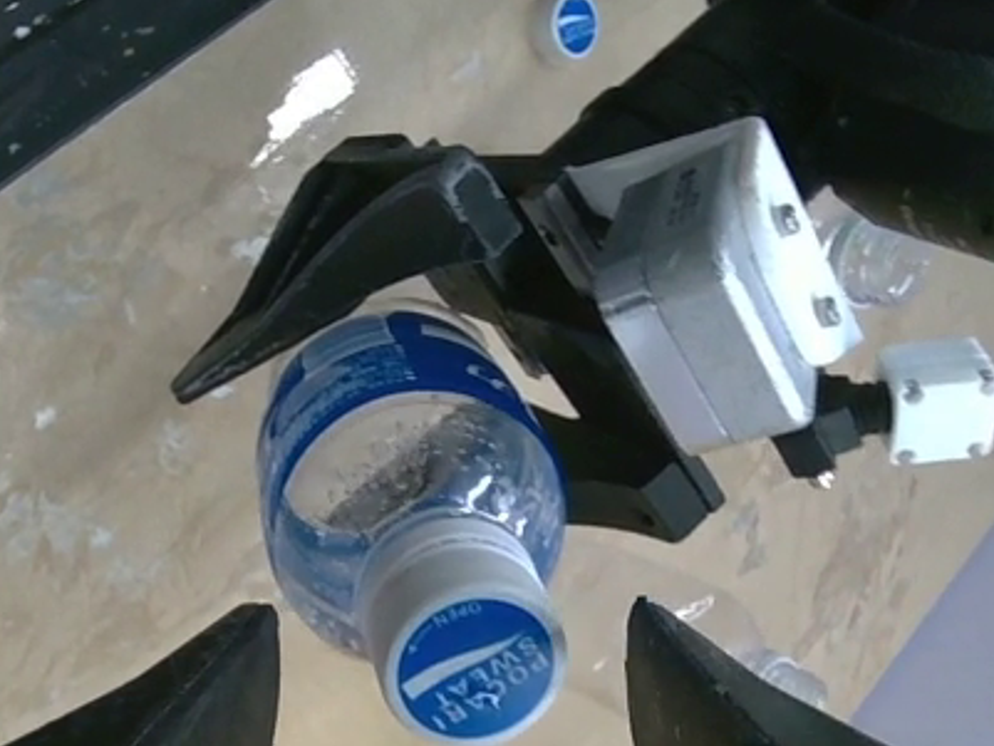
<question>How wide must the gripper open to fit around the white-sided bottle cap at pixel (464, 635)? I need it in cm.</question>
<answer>3 centimeters.</answer>
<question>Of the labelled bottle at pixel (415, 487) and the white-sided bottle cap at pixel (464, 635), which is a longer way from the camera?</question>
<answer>The labelled bottle.</answer>
